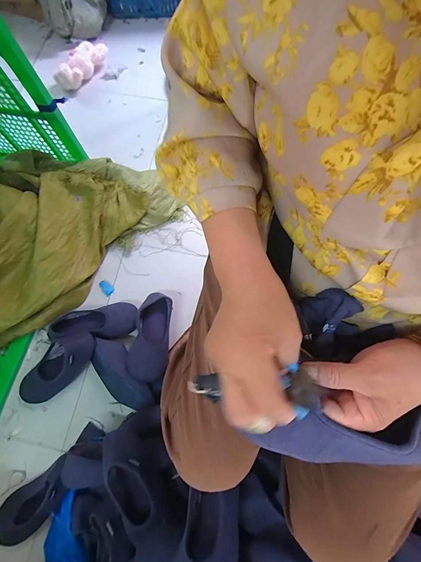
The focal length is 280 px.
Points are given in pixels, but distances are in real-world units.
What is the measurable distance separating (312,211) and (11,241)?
0.821 meters

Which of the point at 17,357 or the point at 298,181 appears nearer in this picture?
the point at 298,181

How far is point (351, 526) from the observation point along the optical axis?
295mm

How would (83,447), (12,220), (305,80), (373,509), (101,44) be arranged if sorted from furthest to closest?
1. (101,44)
2. (12,220)
3. (83,447)
4. (373,509)
5. (305,80)

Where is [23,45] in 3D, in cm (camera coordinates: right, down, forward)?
(-91.3, -114.9, 136.4)

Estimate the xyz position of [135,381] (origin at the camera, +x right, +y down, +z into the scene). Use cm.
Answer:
(-17.8, 23.8, 66.7)

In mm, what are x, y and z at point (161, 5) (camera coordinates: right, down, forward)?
(-206, -1156, 1175)

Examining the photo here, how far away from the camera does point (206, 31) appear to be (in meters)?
0.213

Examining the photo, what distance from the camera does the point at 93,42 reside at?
3.750 ft

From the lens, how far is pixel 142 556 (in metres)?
0.467

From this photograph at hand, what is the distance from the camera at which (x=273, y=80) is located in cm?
17.2

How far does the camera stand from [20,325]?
0.776 meters

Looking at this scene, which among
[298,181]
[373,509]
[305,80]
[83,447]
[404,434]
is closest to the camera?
[305,80]

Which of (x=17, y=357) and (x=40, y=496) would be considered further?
(x=17, y=357)

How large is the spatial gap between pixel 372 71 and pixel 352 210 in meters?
0.080

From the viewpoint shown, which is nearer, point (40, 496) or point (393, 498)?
point (393, 498)

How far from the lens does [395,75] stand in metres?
0.156

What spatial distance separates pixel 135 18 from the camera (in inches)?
47.86

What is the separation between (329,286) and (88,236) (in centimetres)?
77.3

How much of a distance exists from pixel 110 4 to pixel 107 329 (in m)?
1.373

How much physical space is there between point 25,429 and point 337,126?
3.161 feet

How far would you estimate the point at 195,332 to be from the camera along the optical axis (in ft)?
1.204

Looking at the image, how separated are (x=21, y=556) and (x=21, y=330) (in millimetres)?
545
